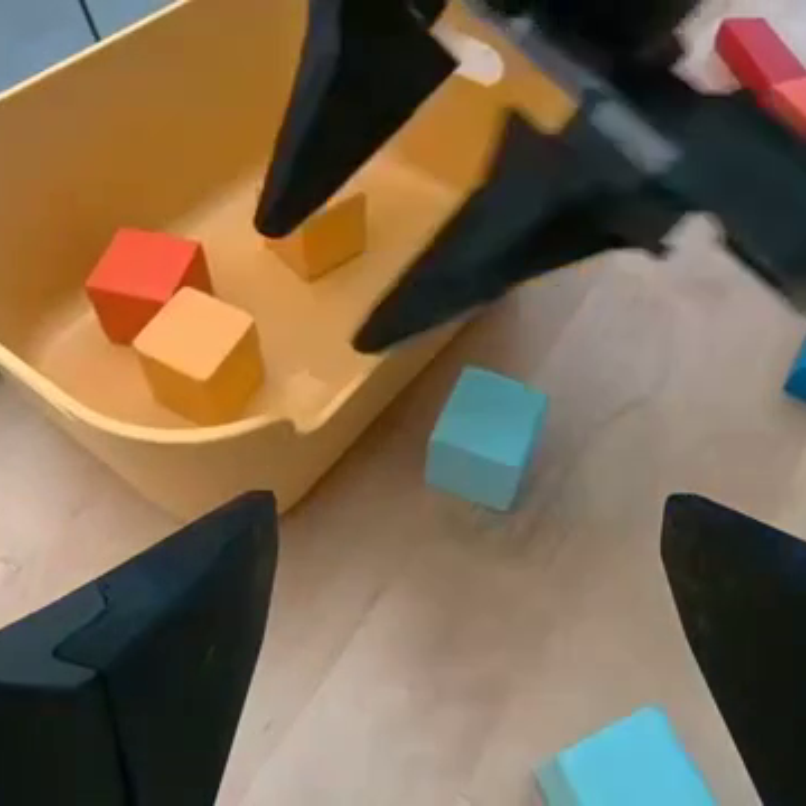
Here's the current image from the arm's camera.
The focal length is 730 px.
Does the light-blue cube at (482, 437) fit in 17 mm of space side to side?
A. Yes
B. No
B.
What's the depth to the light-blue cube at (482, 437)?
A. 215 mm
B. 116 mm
A.
